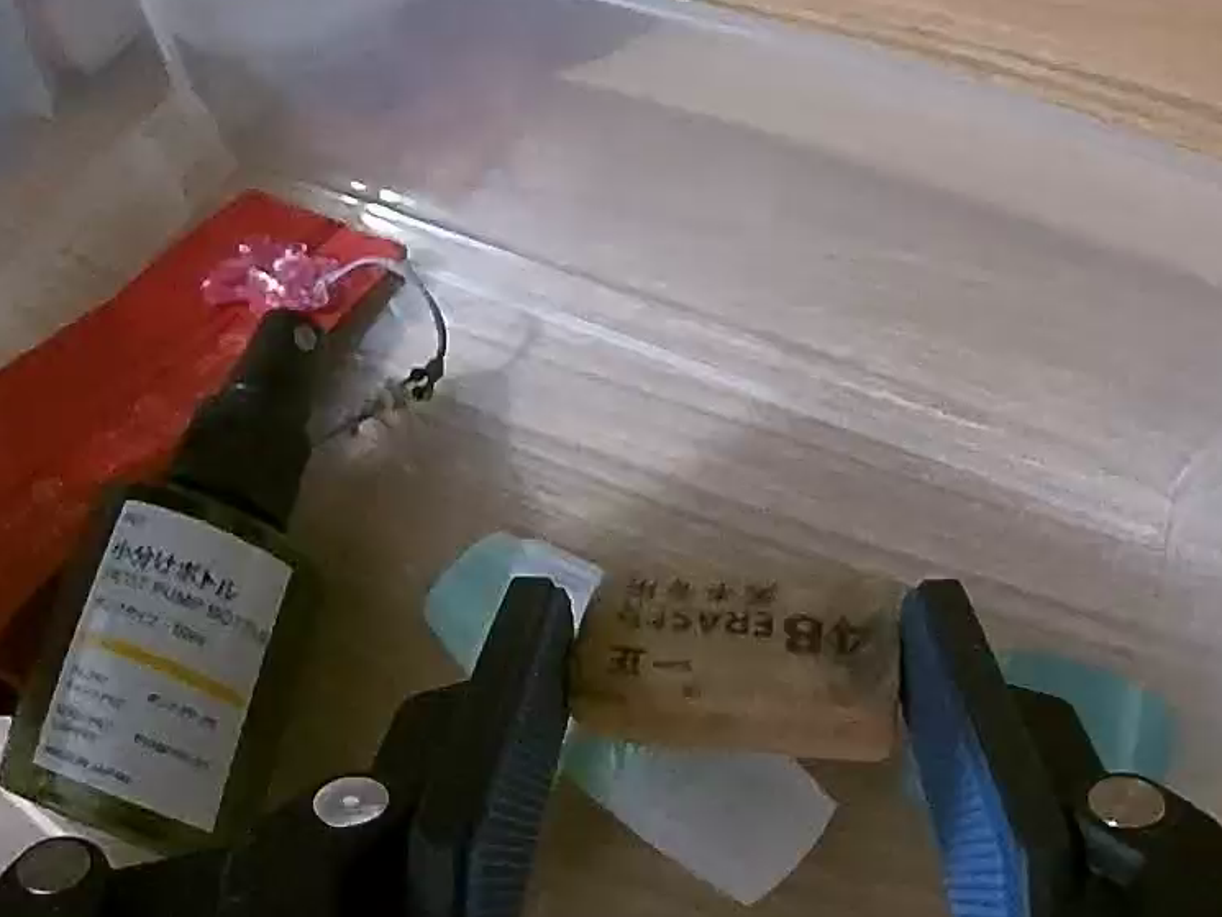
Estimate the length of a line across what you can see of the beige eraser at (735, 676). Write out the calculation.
True size ≈ 2.2 cm
Endpoints: (731, 750), (742, 571)
Size in the image = √((742 − 731)² + (750 − 571)²) = 179 px
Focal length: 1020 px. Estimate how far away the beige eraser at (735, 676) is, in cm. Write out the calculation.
Depth = focal length × true size / size in the image = 1020 × 2.2 / 179 = 12.5 cm
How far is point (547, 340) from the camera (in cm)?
20.3
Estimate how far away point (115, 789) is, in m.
0.107
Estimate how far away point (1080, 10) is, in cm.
24.7
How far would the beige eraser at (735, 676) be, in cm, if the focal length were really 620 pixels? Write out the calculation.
Depth = focal length × true size / size in the image = 620 × 2.2 / 179 = 7.6 cm
